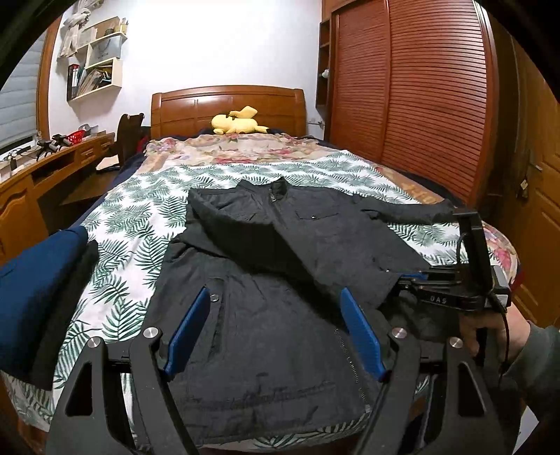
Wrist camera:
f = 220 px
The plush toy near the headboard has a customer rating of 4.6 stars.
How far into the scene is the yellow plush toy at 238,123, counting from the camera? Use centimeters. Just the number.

151.6

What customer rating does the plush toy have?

4.6 stars

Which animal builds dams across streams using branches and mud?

The beaver

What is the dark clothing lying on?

The bed

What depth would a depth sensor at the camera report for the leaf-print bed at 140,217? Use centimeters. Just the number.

49.7

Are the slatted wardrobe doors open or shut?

Shut

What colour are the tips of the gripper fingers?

Blue

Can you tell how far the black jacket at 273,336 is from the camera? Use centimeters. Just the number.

23.8

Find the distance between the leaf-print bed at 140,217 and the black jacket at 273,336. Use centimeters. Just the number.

47.2

